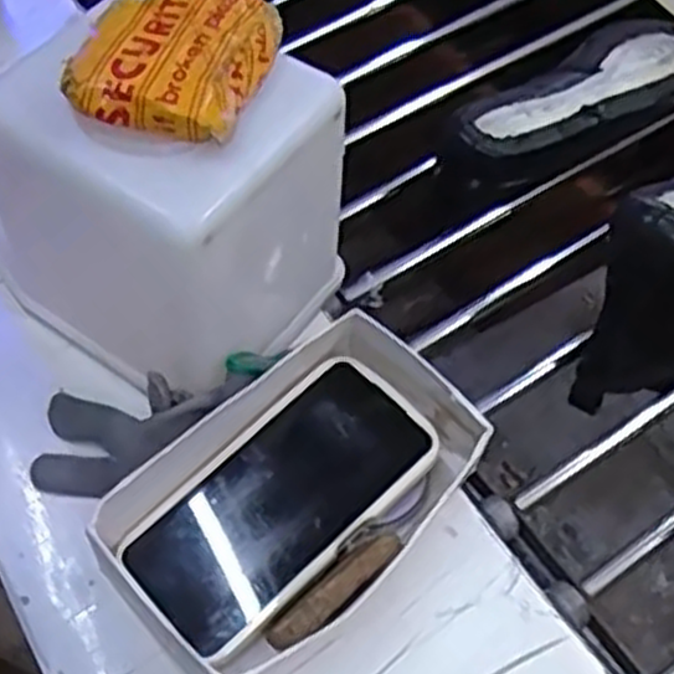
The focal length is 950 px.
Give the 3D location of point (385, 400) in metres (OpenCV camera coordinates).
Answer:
(0.025, 0.033, 0.509)

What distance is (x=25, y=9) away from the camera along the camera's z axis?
2.558ft

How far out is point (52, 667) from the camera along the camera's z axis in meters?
0.459

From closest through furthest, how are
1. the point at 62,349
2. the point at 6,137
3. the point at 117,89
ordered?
1. the point at 117,89
2. the point at 6,137
3. the point at 62,349

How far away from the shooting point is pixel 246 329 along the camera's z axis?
0.524 metres

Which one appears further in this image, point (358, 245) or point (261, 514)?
point (358, 245)

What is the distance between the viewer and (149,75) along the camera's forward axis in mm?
427

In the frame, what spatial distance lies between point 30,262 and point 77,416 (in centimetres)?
10.4

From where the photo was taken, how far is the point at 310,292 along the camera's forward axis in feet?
1.855

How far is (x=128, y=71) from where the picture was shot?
1.400 feet

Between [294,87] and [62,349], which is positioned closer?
[294,87]

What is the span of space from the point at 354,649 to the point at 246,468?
0.342 feet

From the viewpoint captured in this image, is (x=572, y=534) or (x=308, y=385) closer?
(x=308, y=385)

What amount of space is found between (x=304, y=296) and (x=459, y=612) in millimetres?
196

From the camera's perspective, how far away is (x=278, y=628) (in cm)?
44.1

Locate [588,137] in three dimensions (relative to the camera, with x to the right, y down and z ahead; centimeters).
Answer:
(17.8, -14.2, 68.4)

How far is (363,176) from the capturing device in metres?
0.707

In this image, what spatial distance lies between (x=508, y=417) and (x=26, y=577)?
1.376 ft

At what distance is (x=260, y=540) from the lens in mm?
479

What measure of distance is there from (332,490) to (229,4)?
250 mm

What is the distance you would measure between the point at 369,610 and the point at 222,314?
168mm

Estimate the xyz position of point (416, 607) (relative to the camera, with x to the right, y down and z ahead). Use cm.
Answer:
(4.0, 13.7, 49.0)

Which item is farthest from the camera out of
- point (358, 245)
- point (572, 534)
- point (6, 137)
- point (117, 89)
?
point (572, 534)
